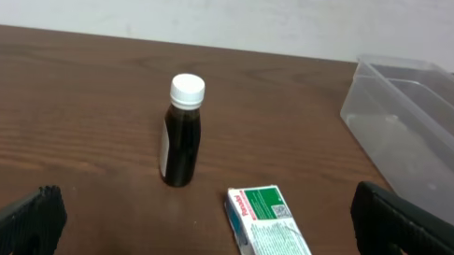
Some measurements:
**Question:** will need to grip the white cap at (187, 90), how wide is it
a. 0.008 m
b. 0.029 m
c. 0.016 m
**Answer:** b

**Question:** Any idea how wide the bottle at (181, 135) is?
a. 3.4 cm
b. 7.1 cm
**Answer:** a

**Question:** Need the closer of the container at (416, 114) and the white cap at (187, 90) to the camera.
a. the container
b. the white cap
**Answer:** b

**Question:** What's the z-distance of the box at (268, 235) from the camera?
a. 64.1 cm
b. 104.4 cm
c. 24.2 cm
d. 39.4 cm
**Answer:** c

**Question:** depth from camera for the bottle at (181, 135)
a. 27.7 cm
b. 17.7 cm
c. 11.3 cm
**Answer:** a

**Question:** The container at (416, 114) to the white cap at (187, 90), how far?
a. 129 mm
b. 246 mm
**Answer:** b

